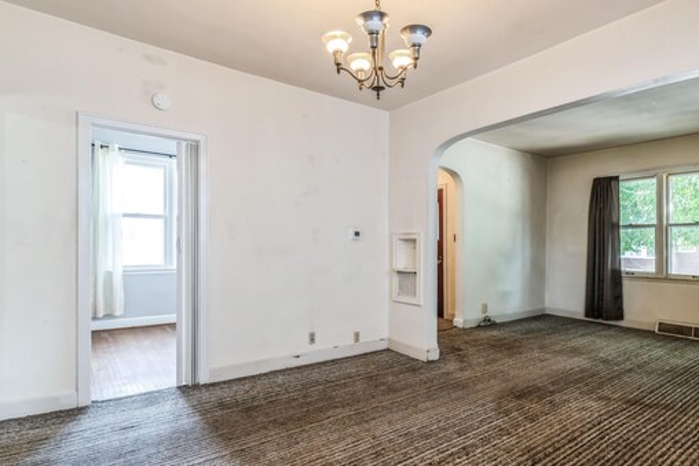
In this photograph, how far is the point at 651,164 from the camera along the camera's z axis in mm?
5710

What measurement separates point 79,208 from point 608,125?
18.5 ft

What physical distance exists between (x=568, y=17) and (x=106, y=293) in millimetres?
6506

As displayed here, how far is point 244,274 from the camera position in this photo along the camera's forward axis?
3.75 metres

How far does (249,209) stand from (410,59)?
2.10 metres

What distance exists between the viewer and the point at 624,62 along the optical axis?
8.91ft

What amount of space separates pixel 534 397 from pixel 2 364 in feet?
12.6

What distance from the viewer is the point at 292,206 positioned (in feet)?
13.2

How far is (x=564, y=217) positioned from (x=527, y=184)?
0.85 m

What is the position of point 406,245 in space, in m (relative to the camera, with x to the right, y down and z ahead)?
(0.65, 0.15, 4.59)

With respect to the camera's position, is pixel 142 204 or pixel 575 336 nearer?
pixel 575 336

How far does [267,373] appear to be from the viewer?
3.79m

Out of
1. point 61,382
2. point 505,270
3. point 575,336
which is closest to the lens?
point 61,382

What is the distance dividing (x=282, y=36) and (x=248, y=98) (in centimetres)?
87

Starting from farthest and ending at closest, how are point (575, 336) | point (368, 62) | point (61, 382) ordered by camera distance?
1. point (575, 336)
2. point (61, 382)
3. point (368, 62)

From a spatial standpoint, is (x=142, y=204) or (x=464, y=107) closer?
(x=464, y=107)

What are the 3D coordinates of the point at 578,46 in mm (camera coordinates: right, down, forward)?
(1676, -1361, 2980)

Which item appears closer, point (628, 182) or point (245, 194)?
point (245, 194)

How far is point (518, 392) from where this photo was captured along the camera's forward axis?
3.26m

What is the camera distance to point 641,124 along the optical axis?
492 cm

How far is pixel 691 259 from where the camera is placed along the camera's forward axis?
534cm

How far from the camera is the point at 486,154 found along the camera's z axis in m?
6.11

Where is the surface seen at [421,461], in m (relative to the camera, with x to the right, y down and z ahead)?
(0.41, 1.28, 2.22)
